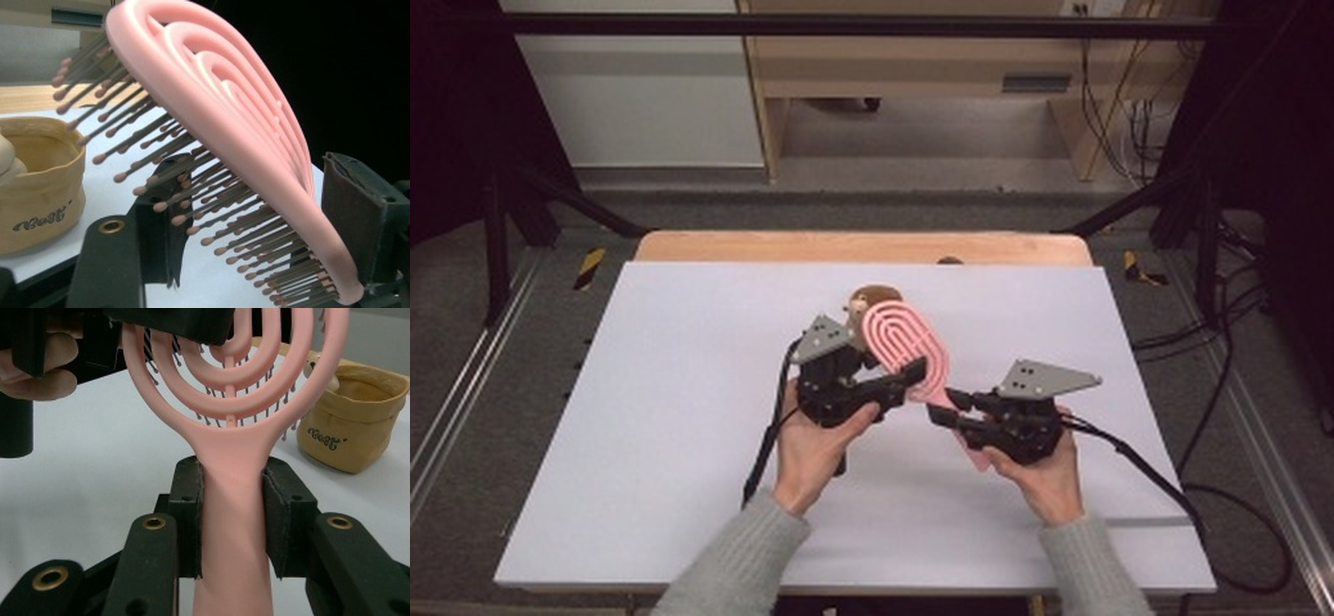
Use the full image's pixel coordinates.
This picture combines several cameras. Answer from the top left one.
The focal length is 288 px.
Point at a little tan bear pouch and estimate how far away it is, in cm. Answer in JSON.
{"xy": [20, 198], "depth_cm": 18.6}
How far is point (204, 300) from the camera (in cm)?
23.6
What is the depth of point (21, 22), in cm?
116.0
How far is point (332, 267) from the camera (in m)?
0.083
